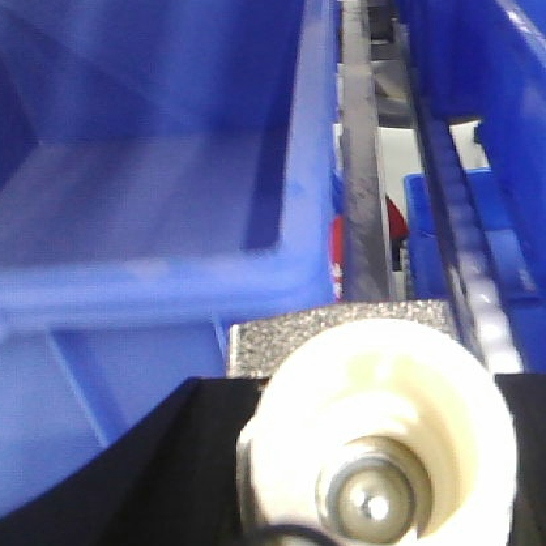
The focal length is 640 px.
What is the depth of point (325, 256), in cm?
25.7
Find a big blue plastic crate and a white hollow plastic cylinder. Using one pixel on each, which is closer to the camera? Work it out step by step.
Big blue plastic crate: pixel (148, 114), depth ~ 69.9 cm
White hollow plastic cylinder: pixel (395, 382), depth ~ 9.7 cm
Depths: 9.7 < 69.9
Closer to the camera: white hollow plastic cylinder
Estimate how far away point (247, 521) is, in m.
0.085
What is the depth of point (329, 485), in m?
0.088
